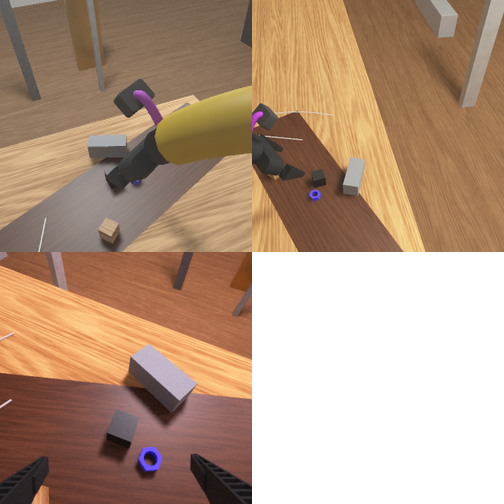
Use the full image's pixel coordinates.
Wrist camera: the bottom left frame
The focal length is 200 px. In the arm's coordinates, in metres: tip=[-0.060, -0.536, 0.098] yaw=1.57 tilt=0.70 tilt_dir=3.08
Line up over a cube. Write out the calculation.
Cube: at (122, 428)
Spot straight below the gripper: (114, 481)
Error right in the image ≈ 0.009 m
Error up in the image ≈ 0.053 m
Image right, in the arm's axes = (cos(yaw), sin(yaw)) = (cos(1.57), sin(1.57)) = (0.001, 1.000)
Image up, in the arm's axes = (-sin(yaw), cos(yaw)) = (-1.000, 0.001)
Move = error right × image right + error up × image up = 0.009 × (0.001, 1.000) + 0.053 × (-1.000, 0.001) = (-0.053, 0.009) m
Target = tip + move = (-0.060, -0.536) + (-0.053, 0.009) = (-0.113, -0.527) m
Length of the move = √((-0.053)² + 0.009²) = 0.054 m
Lined up before moving (within 0.02 m)? 0.054 ≥ 0.02, so no
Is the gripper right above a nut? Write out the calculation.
Nut: at (156, 457)
Spot straight below the gripper: (114, 481)
Error right in the image ≈ 0.052 m
Error up in the image ≈ 0.023 m
Image right, in the arm's axes = (cos(yaw), sin(yaw)) = (cos(1.57), sin(1.57)) = (0.001, 1.000)
Image up, in the arm's axes = (-sin(yaw), cos(yaw)) = (-1.000, 0.001)
Move = error right × image right + error up × image up = 0.052 × (0.001, 1.000) + 0.023 × (-1.000, 0.001) = (-0.023, 0.052) m
Target = tip + move = (-0.060, -0.536) + (-0.023, 0.052) = (-0.083, -0.484) m
Length of the move = √((-0.023)² + 0.052²) = 0.057 m
Lined up (within 0.02 m)? 0.057 ≥ 0.02, so no
